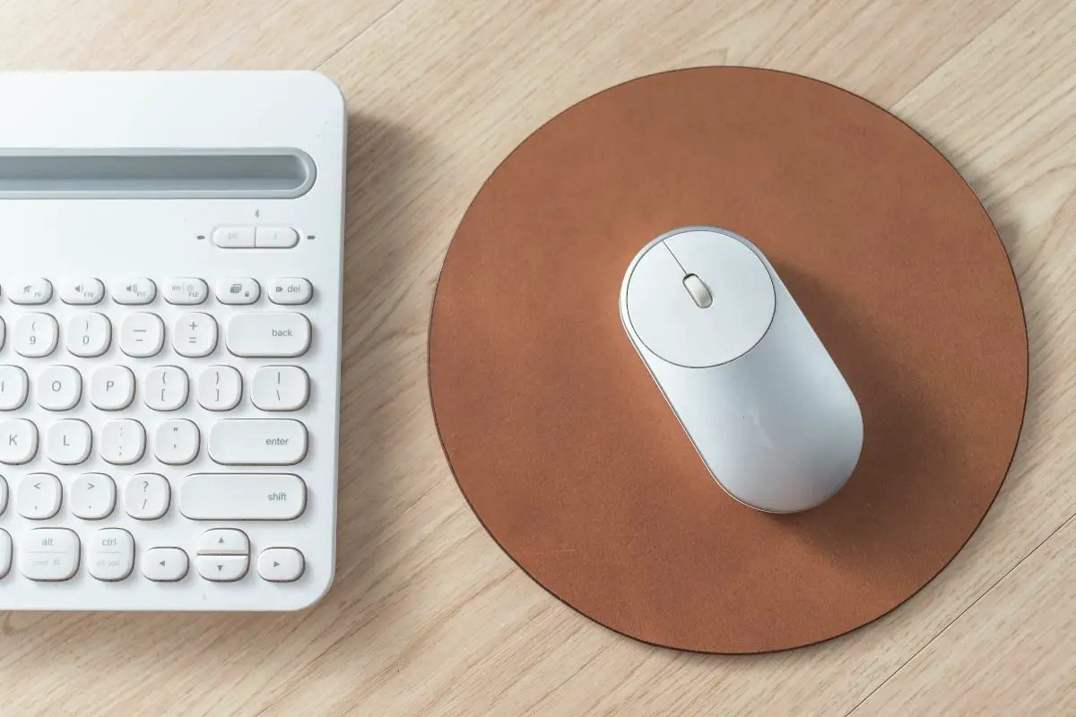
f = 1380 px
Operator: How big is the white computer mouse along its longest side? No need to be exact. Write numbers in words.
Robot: Eleven centimetres
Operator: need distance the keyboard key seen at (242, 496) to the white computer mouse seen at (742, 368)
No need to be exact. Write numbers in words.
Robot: Eighteen centimetres
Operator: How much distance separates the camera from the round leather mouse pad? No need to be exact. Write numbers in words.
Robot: Fifty-one centimetres
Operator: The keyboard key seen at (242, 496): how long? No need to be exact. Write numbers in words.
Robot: Five centimetres
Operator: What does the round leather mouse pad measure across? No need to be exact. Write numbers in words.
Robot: Twenty-two centimetres
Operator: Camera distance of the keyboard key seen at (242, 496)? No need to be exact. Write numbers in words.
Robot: Fifty centimetres
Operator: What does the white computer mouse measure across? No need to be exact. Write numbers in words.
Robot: Six centimetres
